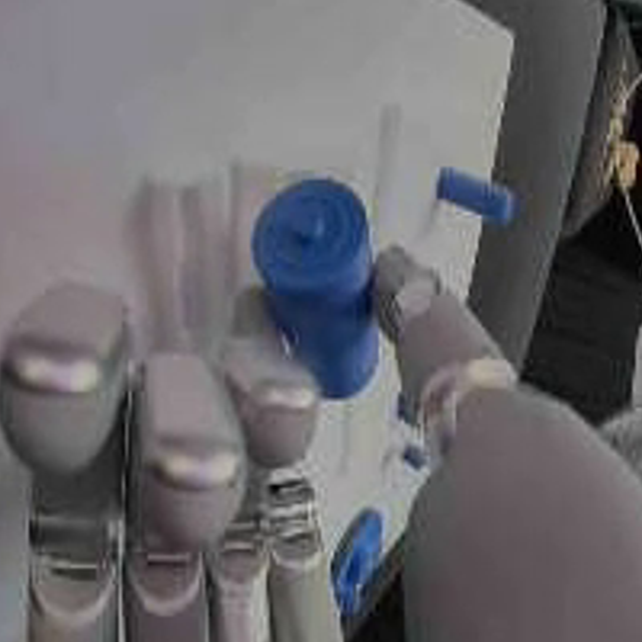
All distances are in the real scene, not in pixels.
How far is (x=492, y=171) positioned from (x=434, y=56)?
0.14 m

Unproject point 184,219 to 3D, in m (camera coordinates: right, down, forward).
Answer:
(-0.043, -0.026, 0.134)

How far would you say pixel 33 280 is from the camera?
4.00 inches

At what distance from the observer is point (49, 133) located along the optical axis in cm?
9.5

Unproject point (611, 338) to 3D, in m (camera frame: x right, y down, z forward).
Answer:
(1.232, 0.017, 1.601)

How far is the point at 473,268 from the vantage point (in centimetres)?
35.7

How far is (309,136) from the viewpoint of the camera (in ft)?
0.54

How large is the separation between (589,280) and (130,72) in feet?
7.65

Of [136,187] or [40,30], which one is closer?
[40,30]

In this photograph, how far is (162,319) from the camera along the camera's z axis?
13.7cm

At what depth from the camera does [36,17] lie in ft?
0.28

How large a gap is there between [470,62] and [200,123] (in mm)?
189

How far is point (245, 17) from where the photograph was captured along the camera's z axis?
129 millimetres

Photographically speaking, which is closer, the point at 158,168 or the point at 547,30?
the point at 158,168

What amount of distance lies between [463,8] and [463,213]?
115 mm

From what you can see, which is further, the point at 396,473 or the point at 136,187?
the point at 396,473

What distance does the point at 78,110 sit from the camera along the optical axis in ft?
0.33
